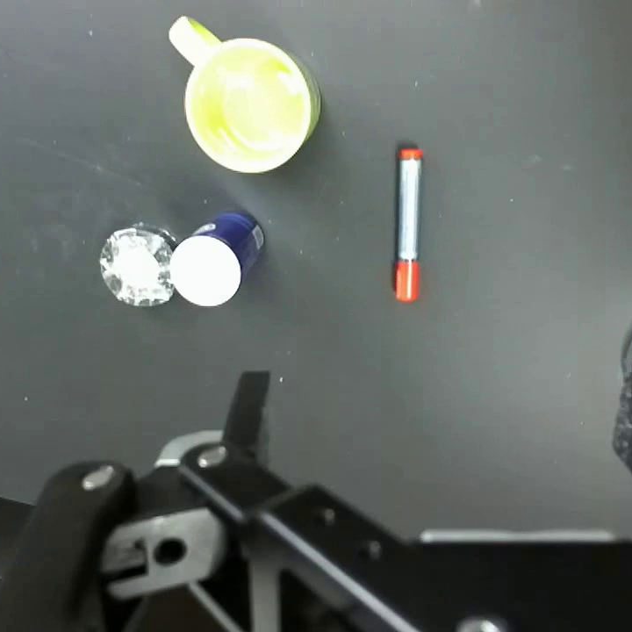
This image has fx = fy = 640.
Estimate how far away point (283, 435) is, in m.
0.642
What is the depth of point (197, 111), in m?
0.453
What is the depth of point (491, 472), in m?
0.642
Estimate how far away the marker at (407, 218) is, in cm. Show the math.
Physical size ≈ 13.0 cm
Edge pixels: (406, 301), (409, 148)
Size in pixels = √((409 - 406)² + (301 - 148)²) = 153 px
Depth = focal length × physical size / size in pixels = 640 × 13.0 / 153 = 54.4 cm
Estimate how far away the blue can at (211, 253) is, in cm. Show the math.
Physical size ≈ 4.9 cm
Edge pixels: (187, 238), (245, 274)
Size in pixels = √((245 - 187)² + (274 - 238)²) = 68 px
Depth = focal length × physical size / size in pixels = 640 × 4.9 / 68 = 46.1 cm
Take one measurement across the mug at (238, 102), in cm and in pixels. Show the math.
Physical size ≈ 9.1 cm
Edge pixels: (186, 86), (314, 126)
Size in pixels = √((314 - 186)² + (126 - 86)²) = 134 px
